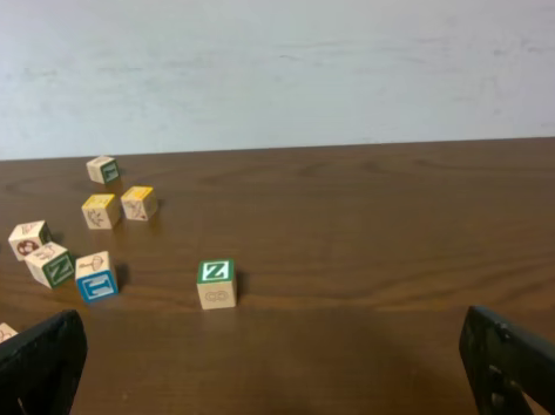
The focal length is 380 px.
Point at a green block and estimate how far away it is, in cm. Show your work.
Position in the image: (217, 269)
Edge pixels: (200, 272), (234, 270)
Apparent span = √((234 − 200)² + (272 − 270)²) = 34 px
Real span ≈ 2.9 cm
Depth = focal length × real span / apparent span = 380 × 2.9 / 34 = 32.4 cm
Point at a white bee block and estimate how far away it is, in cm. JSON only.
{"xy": [29, 235], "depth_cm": 39.7}
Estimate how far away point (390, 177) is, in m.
0.509
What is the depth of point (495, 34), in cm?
52.0
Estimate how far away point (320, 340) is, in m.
0.294
